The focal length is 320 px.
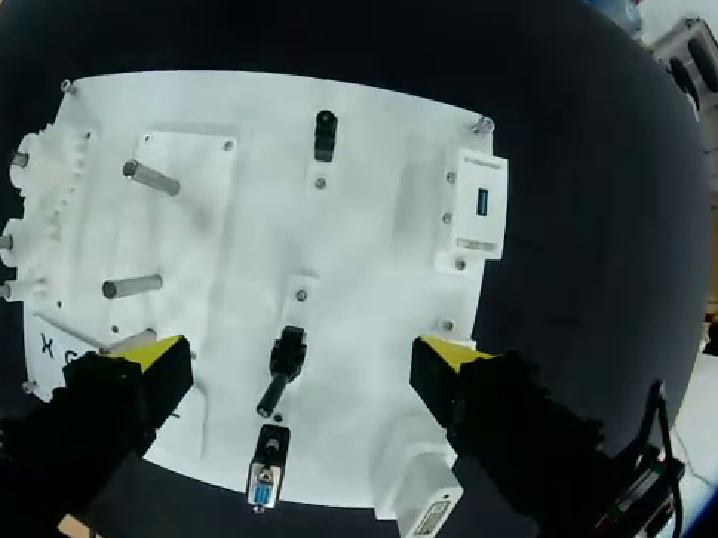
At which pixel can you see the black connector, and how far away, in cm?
(285, 363), 11.1 cm

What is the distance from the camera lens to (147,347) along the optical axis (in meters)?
0.083

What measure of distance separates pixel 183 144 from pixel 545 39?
272 mm

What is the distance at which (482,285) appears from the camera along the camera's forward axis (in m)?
0.167

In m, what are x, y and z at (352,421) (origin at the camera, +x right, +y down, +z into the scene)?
(-0.001, 0.083, 0.155)

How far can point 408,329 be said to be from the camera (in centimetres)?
15.5

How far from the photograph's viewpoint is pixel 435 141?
0.500 feet

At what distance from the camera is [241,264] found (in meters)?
0.145

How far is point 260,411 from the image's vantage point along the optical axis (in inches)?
3.40

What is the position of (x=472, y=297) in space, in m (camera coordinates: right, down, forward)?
(0.060, 0.016, 0.158)

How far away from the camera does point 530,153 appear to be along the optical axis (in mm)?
167

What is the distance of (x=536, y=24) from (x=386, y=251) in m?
0.227

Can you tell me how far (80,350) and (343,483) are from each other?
0.598 ft

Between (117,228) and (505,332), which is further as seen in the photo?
(505,332)

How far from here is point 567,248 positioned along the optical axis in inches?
6.82

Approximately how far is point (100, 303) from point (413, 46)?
0.245m

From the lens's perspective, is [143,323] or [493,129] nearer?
[143,323]
